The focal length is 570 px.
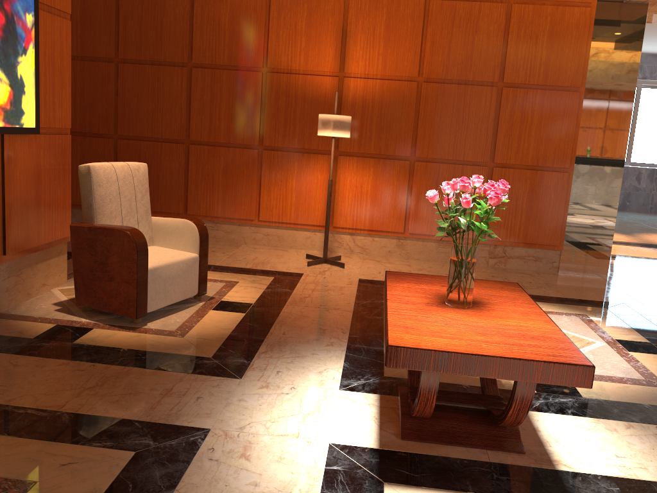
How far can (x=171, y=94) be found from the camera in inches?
237

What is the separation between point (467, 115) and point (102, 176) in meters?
3.62

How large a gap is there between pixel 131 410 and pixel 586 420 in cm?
211

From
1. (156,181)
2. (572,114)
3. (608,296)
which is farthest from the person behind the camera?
(156,181)

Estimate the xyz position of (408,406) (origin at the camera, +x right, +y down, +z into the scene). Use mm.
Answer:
(370, 845, 2636)

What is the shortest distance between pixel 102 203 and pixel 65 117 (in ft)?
2.69

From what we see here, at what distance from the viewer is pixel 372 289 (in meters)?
4.79

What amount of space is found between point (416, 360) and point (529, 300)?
1006mm

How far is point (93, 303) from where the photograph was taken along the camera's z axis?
3.66 metres

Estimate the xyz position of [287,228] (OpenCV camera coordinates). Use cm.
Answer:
(-44, 6, 617)

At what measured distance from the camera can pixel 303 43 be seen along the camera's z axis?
5.82 meters

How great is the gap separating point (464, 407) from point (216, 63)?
455 cm

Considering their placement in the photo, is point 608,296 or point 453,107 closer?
point 608,296

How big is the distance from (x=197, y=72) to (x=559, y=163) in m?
3.84

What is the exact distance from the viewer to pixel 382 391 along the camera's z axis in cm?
288

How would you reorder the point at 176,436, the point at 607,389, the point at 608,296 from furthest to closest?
the point at 608,296, the point at 607,389, the point at 176,436

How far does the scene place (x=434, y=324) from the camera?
2.30 metres

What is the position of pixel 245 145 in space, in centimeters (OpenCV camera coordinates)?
(-88, -83, 605)

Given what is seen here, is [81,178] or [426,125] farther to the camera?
[426,125]

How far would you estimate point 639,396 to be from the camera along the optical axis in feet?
9.95

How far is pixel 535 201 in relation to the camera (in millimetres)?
5825

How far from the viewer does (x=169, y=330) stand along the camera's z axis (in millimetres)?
3495
